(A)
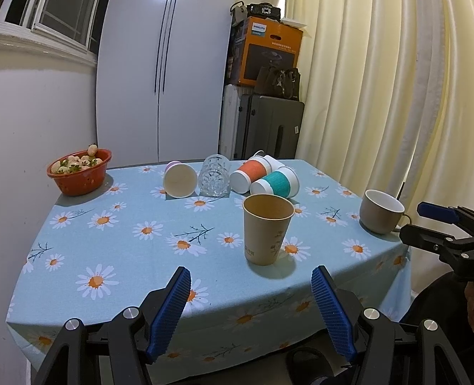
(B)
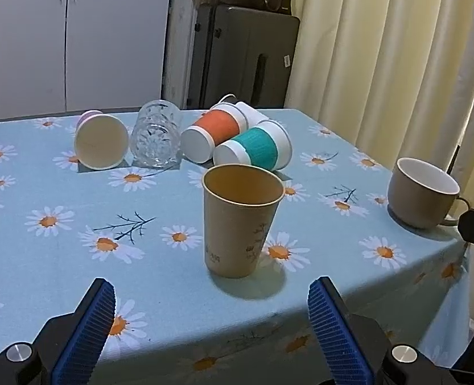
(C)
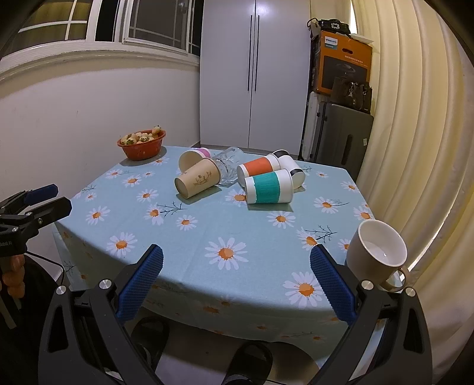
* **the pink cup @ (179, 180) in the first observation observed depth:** 45.4 cm
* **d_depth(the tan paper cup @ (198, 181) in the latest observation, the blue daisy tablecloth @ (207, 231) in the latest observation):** 6.2 cm
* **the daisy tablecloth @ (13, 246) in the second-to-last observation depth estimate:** 29.3 cm
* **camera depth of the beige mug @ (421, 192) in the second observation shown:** 40.5 cm
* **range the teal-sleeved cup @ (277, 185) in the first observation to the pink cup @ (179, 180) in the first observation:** 20.4 cm
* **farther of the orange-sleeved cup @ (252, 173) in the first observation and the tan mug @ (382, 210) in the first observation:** the orange-sleeved cup
